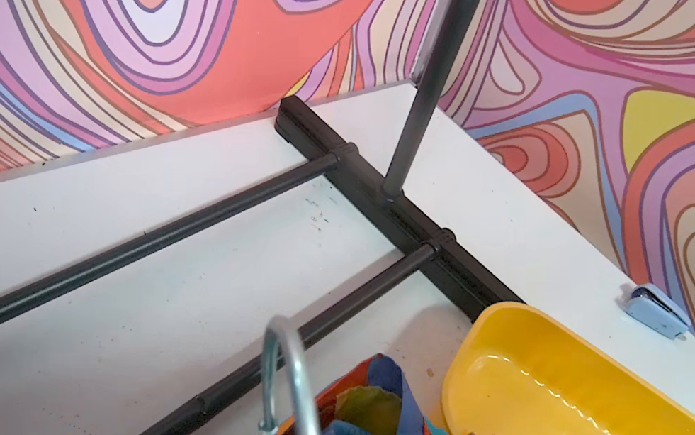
**I want to know how far the spot at 307,255 is from the camera.**
50.7cm, roughly.

**How far away from the viewer does the yellow tray located at 577,404 sit?**
Looks like 45.3cm.

**Estimate, in the real 3D scene, the distance from the spot at 500,53 to the yellow tray located at 577,404.**
~49.4cm

**How far does the camera sit from the spot at 216,120?**
About 64.9cm from the camera.

**Kindly provide the distance between the spot at 307,255 and the spot at 61,401.**
Somewhere around 26.1cm.

**Where along the depth axis is the spot at 500,53, counting from the camera?**
75.7cm from the camera.

**Is distance camera to the spot at 368,32 smaller than 100cm? True or false?**
true

**How far from the camera would you say the spot at 412,52 is?**
Estimated at 81.9cm.

